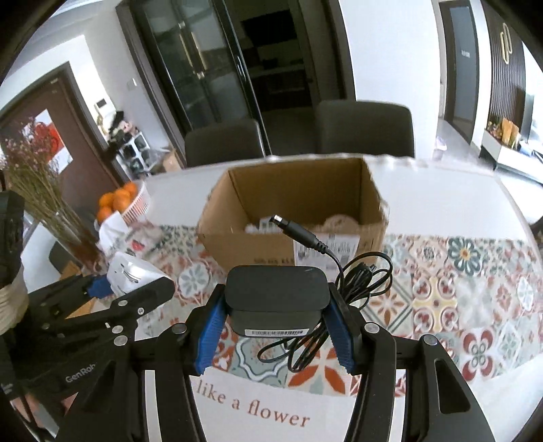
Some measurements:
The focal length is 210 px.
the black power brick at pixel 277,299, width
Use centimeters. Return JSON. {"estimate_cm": 5.1}
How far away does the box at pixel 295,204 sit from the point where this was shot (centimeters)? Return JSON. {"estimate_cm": 38.7}
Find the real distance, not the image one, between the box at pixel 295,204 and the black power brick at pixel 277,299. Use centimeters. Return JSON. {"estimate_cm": 30.4}
